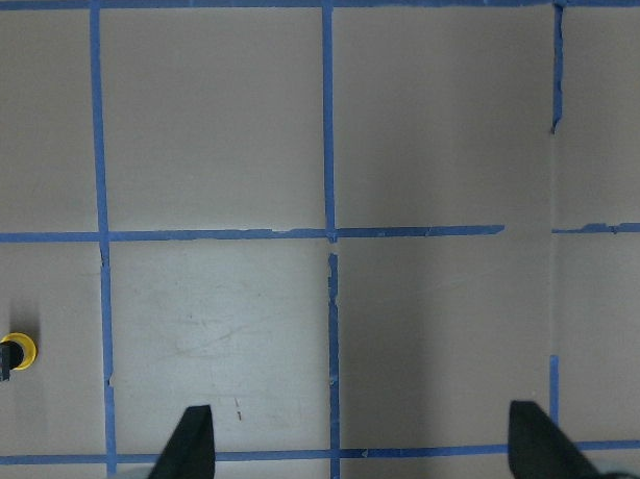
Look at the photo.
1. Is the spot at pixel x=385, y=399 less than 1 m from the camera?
yes
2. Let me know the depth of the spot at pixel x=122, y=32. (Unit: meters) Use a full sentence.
The image puts the spot at pixel x=122, y=32 at a depth of 0.502 m.
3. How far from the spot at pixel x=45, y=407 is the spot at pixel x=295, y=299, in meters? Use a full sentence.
Going straight from the spot at pixel x=295, y=299 to the spot at pixel x=45, y=407 covers 0.292 m.
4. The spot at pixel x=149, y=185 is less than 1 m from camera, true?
yes
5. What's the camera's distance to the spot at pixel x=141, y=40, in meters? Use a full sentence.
From the lens, the spot at pixel x=141, y=40 is about 0.503 m away.
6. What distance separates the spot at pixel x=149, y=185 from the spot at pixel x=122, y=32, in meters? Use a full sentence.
The spot at pixel x=149, y=185 and the spot at pixel x=122, y=32 are 0.161 m apart.
